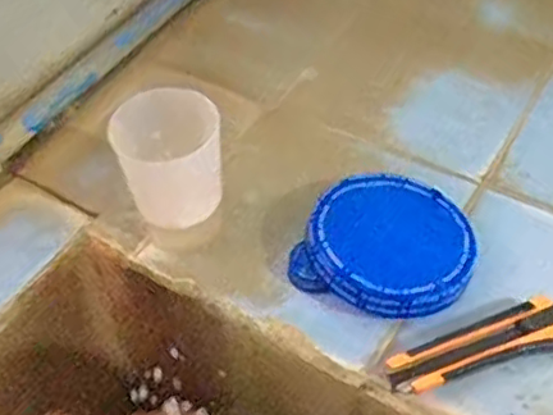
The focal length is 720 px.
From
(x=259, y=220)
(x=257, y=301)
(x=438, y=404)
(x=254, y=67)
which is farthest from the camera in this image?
(x=254, y=67)

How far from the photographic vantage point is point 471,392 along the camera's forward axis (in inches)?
18.23

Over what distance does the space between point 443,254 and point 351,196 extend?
79mm

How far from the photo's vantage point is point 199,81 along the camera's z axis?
2.296 ft

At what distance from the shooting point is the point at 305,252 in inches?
20.58

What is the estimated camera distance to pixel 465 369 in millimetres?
472

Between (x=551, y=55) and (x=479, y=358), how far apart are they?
383 millimetres

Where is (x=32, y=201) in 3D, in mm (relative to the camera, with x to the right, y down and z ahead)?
(-208, -5, 603)

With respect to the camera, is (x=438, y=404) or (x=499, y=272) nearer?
(x=438, y=404)

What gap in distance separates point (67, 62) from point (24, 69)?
0.139ft

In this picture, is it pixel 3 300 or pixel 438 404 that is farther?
pixel 3 300

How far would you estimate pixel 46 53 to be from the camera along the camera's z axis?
0.682 meters

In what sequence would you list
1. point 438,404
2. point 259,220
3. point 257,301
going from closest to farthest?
point 438,404, point 257,301, point 259,220

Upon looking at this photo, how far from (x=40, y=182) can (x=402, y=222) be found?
1.028ft

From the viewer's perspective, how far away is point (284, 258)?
54.5 centimetres

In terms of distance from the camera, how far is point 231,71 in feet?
2.308

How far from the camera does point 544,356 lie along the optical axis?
475 millimetres

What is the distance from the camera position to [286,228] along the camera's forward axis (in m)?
0.572

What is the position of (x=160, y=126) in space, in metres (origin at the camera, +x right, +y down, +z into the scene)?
(-0.085, -0.060, 0.525)

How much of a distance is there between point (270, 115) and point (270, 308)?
0.219 metres

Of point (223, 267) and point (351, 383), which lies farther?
point (223, 267)

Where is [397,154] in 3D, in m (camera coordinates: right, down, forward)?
(0.105, -0.046, 0.627)

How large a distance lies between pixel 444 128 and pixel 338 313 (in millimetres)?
235
